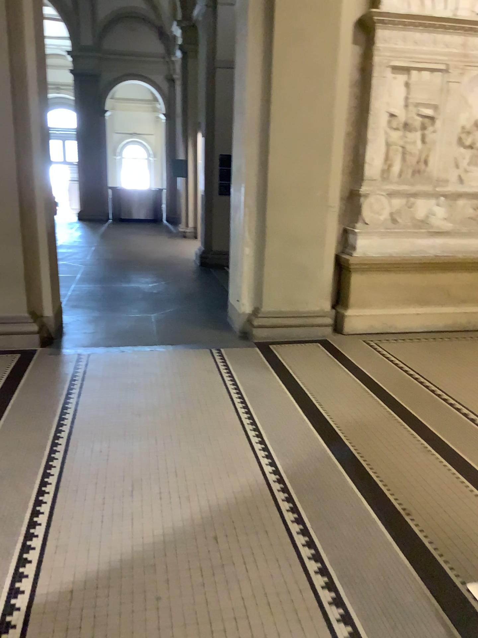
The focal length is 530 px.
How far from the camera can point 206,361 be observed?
4.36m

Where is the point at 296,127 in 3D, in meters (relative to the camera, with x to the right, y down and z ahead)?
(0.51, -1.60, 4.59)

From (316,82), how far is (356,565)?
379cm

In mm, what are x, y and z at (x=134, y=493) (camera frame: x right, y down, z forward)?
(-501, 877, 2559)

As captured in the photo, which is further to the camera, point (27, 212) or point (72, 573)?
point (27, 212)

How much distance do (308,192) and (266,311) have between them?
1159 millimetres

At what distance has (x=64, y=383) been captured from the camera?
3.82 metres

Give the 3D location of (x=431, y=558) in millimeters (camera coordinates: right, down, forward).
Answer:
(791, 1010, 2172)

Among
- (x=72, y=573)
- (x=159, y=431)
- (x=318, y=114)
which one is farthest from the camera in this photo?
(x=318, y=114)

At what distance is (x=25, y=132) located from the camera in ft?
14.0

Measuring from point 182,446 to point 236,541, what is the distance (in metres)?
0.85

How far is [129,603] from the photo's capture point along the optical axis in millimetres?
1918

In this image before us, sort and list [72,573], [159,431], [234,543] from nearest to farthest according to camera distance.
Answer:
[72,573] < [234,543] < [159,431]

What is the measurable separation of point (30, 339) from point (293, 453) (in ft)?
9.07

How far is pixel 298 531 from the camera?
7.59ft

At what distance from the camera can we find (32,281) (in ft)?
14.8

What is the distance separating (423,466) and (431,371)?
1.58 m

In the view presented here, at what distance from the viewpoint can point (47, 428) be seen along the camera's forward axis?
3.16m

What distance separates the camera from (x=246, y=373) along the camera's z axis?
4148 millimetres

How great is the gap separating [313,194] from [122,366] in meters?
2.26

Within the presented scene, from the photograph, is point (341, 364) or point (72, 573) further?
point (341, 364)

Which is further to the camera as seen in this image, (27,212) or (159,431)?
(27,212)

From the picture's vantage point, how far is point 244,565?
212cm
